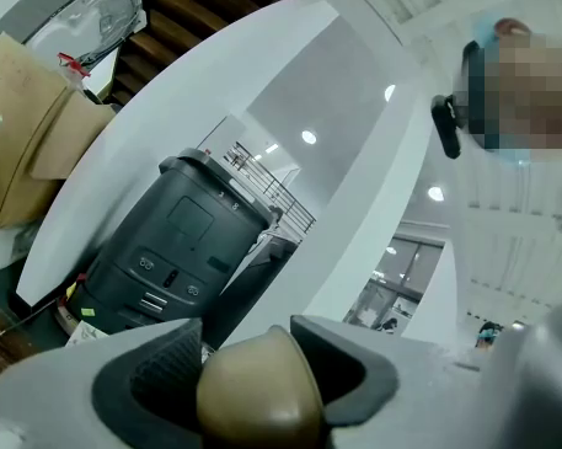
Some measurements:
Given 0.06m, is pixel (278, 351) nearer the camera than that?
no
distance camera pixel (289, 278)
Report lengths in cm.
72.5
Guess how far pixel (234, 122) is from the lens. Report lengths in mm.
1869
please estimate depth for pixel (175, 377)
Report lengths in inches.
2.7
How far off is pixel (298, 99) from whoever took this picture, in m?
4.341
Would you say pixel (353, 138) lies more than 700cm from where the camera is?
no
